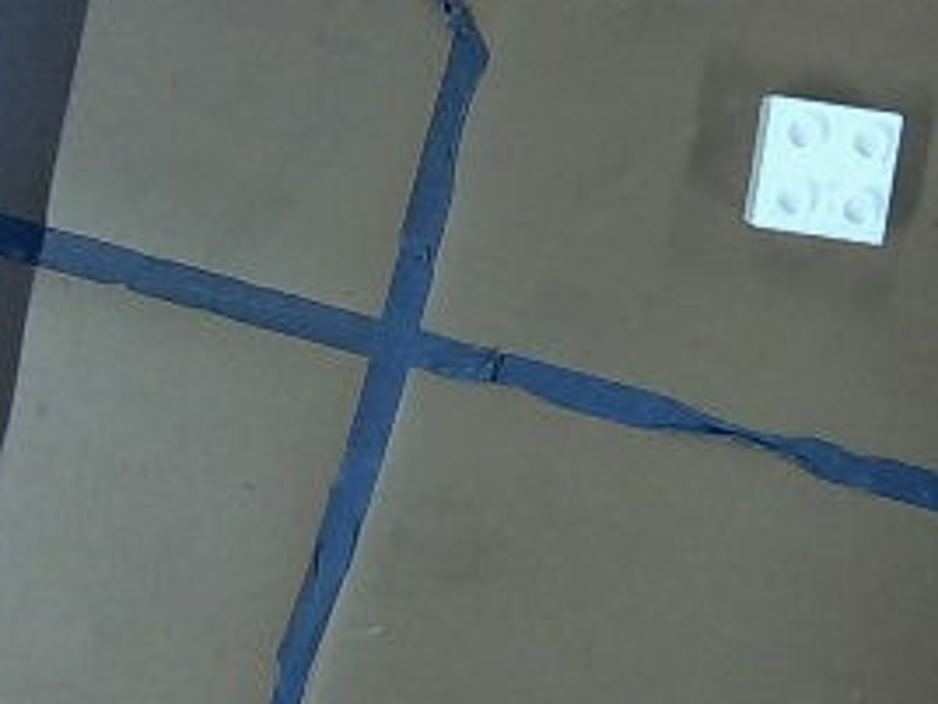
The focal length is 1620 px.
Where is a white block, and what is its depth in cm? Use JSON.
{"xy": [824, 166], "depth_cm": 38.2}
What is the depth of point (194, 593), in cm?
40.9
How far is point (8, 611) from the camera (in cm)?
40.8
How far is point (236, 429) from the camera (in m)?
0.41
